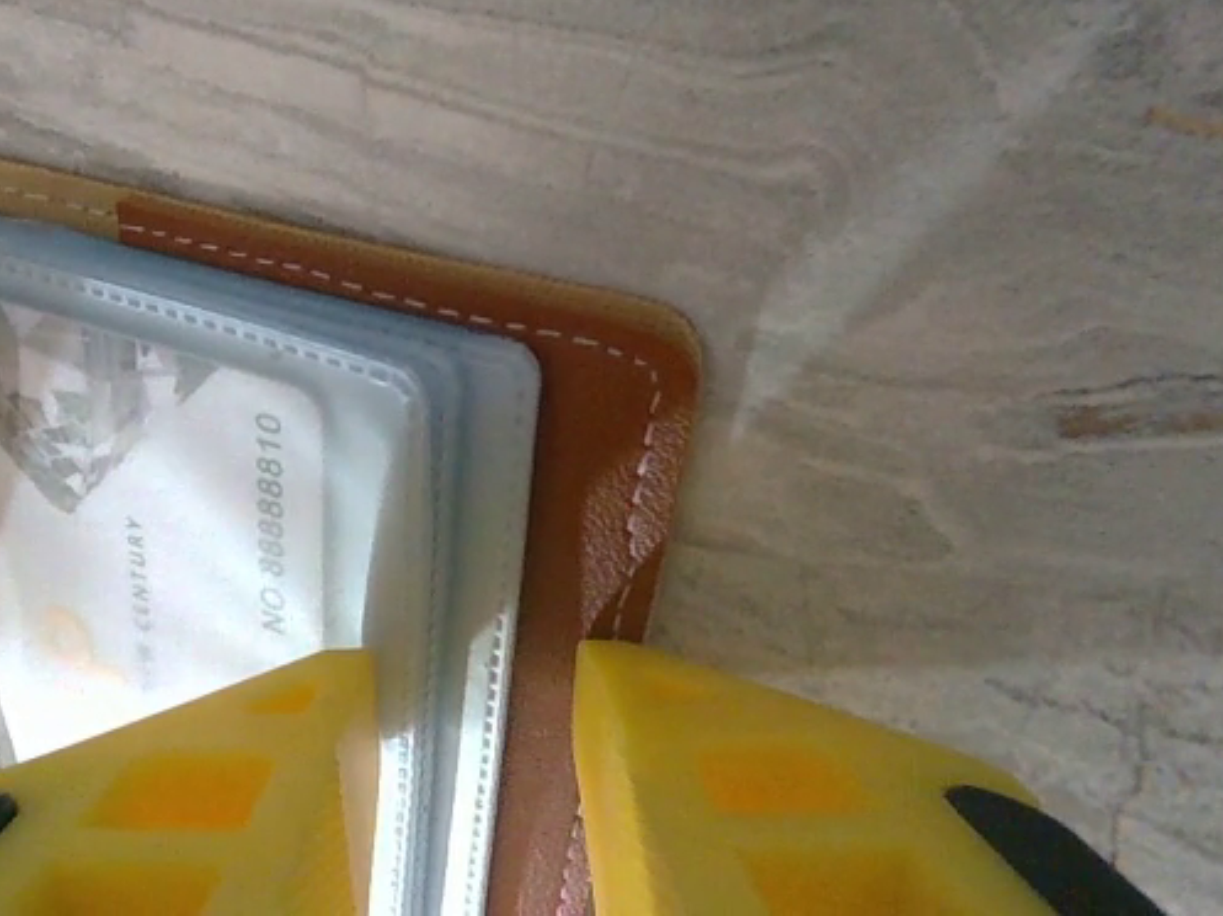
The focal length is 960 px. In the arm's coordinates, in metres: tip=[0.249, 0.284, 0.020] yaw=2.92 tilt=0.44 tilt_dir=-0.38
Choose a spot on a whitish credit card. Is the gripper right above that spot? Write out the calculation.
Whitish credit card: at (148, 523)
Where the gripper would land: (483, 687)
Gap right in the image ≈ -0.037 m
Gap up in the image ≈ 0.012 m
Image right, in the arm's axes = (cos(yaw), sin(yaw)) = (cos(2.92), sin(2.92)) = (-0.976, 0.220)
Image up, in the arm's axes = (-sin(yaw), cos(yaw)) = (-0.220, -0.976)
Move = gap right * image right + gap up * image up = -0.037 * (-0.976, 0.220) + 0.012 * (-0.220, -0.976) = (0.033, -0.020) m
Goal = tip + move = (0.249, 0.284) + (0.033, -0.020) = (0.282, 0.264) m
Length of the move = sqrt(0.033^2 + (-0.020)^2) = 0.039 m
Lined up (within 0.02 m)? 0.039 >= 0.02, so no
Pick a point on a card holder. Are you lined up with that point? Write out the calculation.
Card holder: at (609, 449)
Where the gripper would land: (483, 687)
Gap right in the image ≈ 0.010 m
Gap up in the image ≈ 0.027 m
Image right, in the arm's axes = (cos(yaw), sin(yaw)) = (cos(2.92), sin(2.92)) = (-0.976, 0.220)
Image up, in the arm's axes = (-sin(yaw), cos(yaw)) = (-0.220, -0.976)
Move = gap right * image right + gap up * image up = 0.010 * (-0.976, 0.220) + 0.027 * (-0.220, -0.976) = (-0.016, -0.024) m
Goal = tip + move = (0.249, 0.284) + (-0.016, -0.024) = (0.233, 0.260) m
Length of the move = sqrt((-0.016)^2 + (-0.024)^2) = 0.029 m
Lined up (within 0.02 m)? 0.029 >= 0.02, so no
